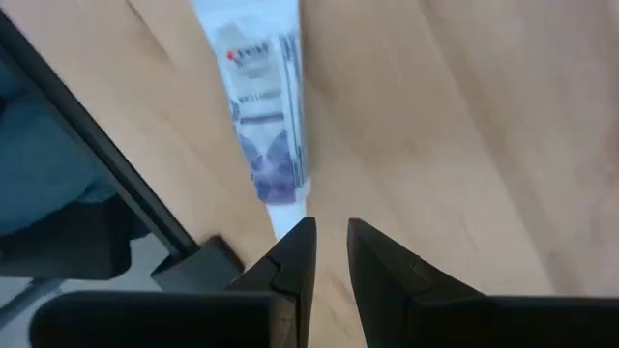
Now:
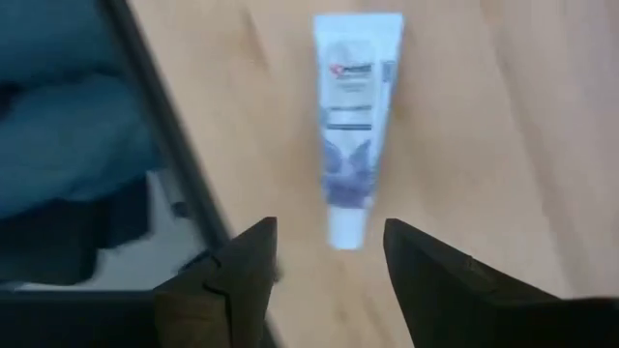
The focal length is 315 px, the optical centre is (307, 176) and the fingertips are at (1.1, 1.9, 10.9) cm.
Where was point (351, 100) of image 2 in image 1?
[257, 87]
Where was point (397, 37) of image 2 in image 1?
[293, 1]
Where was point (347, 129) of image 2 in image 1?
[259, 121]
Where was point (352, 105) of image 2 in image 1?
[259, 93]
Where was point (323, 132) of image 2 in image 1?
[238, 128]
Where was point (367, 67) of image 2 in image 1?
[263, 46]
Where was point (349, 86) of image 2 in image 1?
[251, 72]
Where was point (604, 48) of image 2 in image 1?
out of view
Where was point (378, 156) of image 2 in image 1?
[300, 142]
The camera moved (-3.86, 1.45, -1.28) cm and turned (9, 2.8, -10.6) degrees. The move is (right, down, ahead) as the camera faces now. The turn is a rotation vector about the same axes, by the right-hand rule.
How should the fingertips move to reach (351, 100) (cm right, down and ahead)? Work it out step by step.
In image 1: (257, 87)
Lens distortion: small
Without the rotation = (257, 87) rotated by (-9, -2.8, 10.6) degrees = (255, 129)
Disparity in x = 255 - 351 = -96 px
Pixels from centre = 255 - 307 = -52 px
Depth = (focal length · move right - pixels from centre · move ahead) / disparity = (315 · (-3.86) - (-52) · (-1.28)) / (-96) = (-1215.9 - 66.56) / (-96) = -1282.46 / (-96) = 13.4 cm
Right of the camera = (x - centre x) · depth / focal length = (351 - 307) · 13.4 / 315 = 1.9 cm
Down from the camera = (y - centre y) · depth / focal length = (100 - 176) · 13.4 / 315 = -3.2 cm
Offset = (right, down, depth) - fingertips = (1.9, -3.2, 13.4) - (1.1, 1.9, 10.9) = (0.8, -5.1, 2.5) cm
Between the fingers? no
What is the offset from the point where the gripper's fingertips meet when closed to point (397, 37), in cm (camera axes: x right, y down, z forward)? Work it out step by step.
In image 1: (293, 1)
Lens distortion: small
Without the rotation = (293, 1) rotated by (-9, -2.8, 10.6) degrees = (305, 60)
Disparity in x = 305 - 397 = -92 px
Pixels from centre = 305 - 307 = -2 px
Depth = (focal length · move right - pixels from centre · move ahead) / disparity = (315 · (-3.86) - (-2) · (-1.28)) / (-92) = (-1215.9 - 2.56) / (-92) = -1218.46 / (-92) = 13.2 cm
Right of the camera = (x - centre x) · depth / focal length = (397 - 307) · 13.2 / 315 = 3.8 cm
Down from the camera = (y - centre y) · depth / focal length = (37 - 176) · 13.2 / 315 = -5.8 cm
Offset = (right, down, depth) - fingertips = (3.8, -5.8, 13.2) - (1.1, 1.9, 10.9) = (2.7, -7.7, 2.3) cm
Between the fingers? no
